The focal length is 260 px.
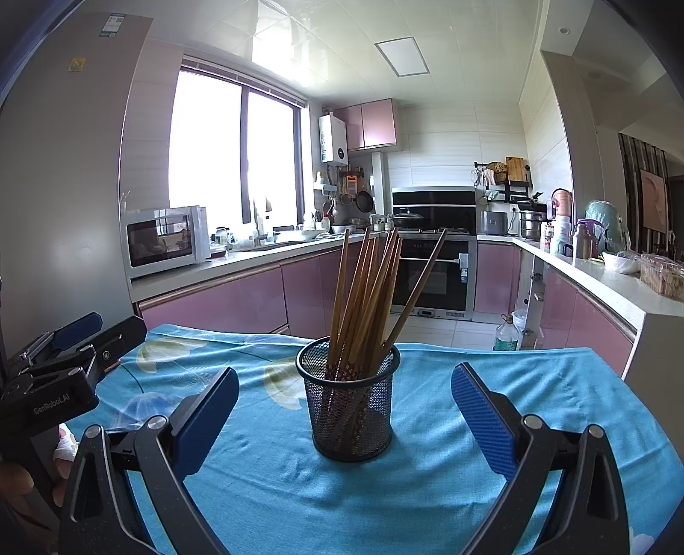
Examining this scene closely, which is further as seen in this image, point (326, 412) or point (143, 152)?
point (143, 152)

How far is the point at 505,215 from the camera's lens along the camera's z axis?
1.918 metres

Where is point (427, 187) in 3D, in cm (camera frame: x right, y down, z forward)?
(86.8, -111.9, 245.4)

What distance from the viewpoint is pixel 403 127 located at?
246.1 centimetres

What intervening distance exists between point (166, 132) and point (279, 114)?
130.7 centimetres

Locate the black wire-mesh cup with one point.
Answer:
[348,399]

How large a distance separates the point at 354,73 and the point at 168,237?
2.074m

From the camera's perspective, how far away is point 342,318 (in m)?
0.257

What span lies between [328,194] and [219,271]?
1.841 meters

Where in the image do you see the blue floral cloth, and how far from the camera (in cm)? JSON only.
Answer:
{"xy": [534, 407], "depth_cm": 22.9}

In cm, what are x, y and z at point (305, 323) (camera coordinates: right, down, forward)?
(-21.2, 15.9, 148.0)

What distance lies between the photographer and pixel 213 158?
4.815ft

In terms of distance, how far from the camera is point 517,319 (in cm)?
145.0

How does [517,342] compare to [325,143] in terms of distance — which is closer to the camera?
[517,342]

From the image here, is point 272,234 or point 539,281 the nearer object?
point 539,281

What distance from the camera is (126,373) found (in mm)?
330

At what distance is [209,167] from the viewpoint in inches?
57.29

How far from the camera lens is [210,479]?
177mm

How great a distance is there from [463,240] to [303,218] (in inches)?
59.58
